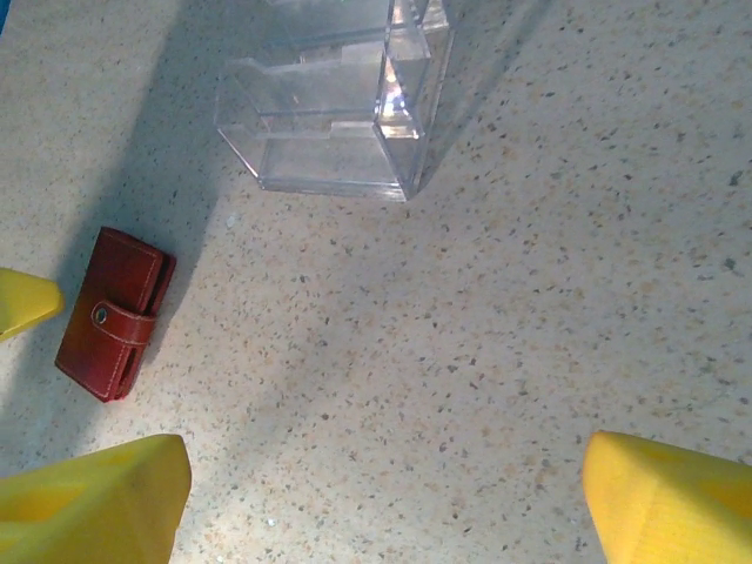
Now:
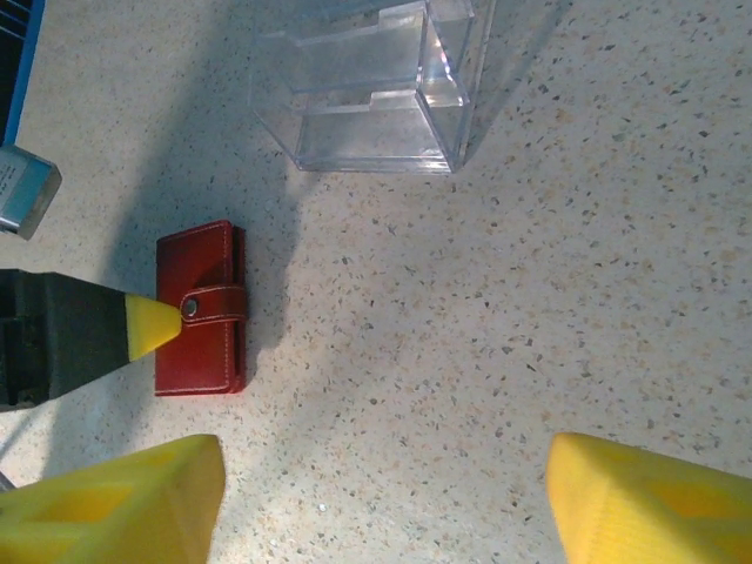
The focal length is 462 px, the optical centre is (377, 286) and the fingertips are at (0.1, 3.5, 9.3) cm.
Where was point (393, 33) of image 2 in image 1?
[354, 67]
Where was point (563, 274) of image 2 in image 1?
[505, 298]
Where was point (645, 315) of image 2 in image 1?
[576, 338]
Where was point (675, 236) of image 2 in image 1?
[602, 267]
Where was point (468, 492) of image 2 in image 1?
[412, 506]
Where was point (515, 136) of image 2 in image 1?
[465, 169]
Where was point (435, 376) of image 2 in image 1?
[384, 393]
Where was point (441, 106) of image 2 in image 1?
[398, 137]
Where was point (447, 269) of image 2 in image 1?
[398, 290]
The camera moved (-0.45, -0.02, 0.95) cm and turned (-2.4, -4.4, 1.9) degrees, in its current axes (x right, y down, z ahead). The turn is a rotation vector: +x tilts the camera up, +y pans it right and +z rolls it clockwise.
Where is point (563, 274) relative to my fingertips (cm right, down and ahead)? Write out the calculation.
Match in image 1: (505, 298)
Lens distortion: small
With the camera's turn undone = (505, 298) rotated by (2.4, 4.4, -1.9) degrees = (544, 274)
Parallax in x = 544 - 563 = -19 px
Pixels from centre = 544 - 377 = 167 px
Depth = (focal length × move right - pixels from centre × move ahead) / parallax = (462 × (-0.45) - 167 × 0.95) / (-19) = (-207.9 - 158.65) / (-19) = -366.55 / (-19) = 19.3 cm
Right of the camera = (x - centre x) × depth / focal length = (563 - 377) × 19.3 / 462 = 7.8 cm
Down from the camera = (y - centre y) × depth / focal length = (274 - 286) × 19.3 / 462 = -0.5 cm
From the fingertips = (right, down, depth) - fingertips = (7.8, -0.5, 19.3) - (0.1, 3.5, 9.3) = (7.7, -4.0, 10.0) cm
Between the fingers? no
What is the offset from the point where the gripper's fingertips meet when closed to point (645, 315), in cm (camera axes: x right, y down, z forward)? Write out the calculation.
Match in image 1: (576, 338)
Lens distortion: small
With the camera's turn undone = (576, 338) rotated by (2.4, 4.4, -1.9) degrees = (620, 313)
Parallax in x = 620 - 645 = -25 px
Pixels from centre = 620 - 377 = 243 px
Depth = (focal length × move right - pixels from centre × move ahead) / parallax = (462 × (-0.45) - 243 × 0.95) / (-25) = (-207.9 - 230.85) / (-25) = -438.75 / (-25) = 17.6 cm
Right of the camera = (x - centre x) × depth / focal length = (645 - 377) × 17.6 / 462 = 10.2 cm
Down from the camera = (y - centre y) × depth / focal length = (315 - 286) × 17.6 / 462 = 1.1 cm
From the fingertips = (right, down, depth) - fingertips = (10.2, 1.1, 17.6) - (0.1, 3.5, 9.3) = (10.1, -2.4, 8.3) cm
Between the fingers? no
